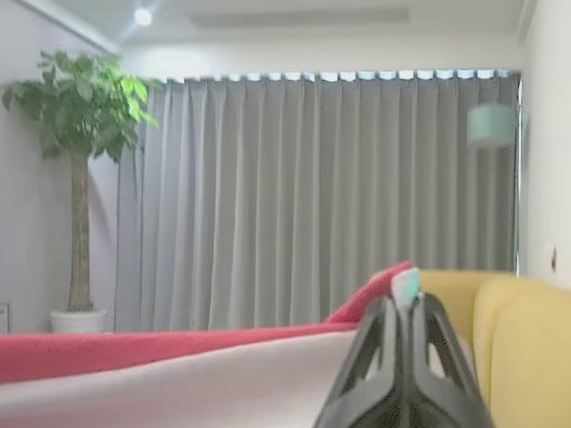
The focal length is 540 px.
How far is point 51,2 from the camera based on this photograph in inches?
152.92

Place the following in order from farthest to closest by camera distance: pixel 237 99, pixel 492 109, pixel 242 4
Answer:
pixel 237 99 → pixel 242 4 → pixel 492 109

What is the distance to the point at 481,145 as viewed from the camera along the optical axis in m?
3.310

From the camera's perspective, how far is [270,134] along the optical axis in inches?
164.38

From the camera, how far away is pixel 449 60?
148.48 inches

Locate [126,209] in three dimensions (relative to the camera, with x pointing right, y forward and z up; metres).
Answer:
(-1.198, 4.476, 0.018)

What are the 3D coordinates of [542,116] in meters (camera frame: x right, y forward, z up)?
(1.309, 2.606, 0.515)

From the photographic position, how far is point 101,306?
4199mm

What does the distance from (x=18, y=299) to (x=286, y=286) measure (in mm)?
1648

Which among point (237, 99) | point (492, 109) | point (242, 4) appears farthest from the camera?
point (237, 99)

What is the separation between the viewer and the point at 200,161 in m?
4.320

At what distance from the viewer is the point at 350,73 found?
13.082 ft

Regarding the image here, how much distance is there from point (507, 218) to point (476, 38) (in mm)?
1299

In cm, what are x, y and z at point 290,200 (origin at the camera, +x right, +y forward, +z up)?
(4.8, 408.0, 9.3)

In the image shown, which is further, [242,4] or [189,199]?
[189,199]

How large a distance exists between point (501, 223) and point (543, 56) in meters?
1.271

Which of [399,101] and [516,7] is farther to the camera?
[399,101]

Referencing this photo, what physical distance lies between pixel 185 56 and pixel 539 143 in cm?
278.9

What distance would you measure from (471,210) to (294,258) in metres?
1.353

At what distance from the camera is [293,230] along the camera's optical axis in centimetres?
405.3

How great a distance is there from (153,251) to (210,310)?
2.107ft

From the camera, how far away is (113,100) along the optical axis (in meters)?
3.701

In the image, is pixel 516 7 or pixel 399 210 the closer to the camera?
pixel 516 7
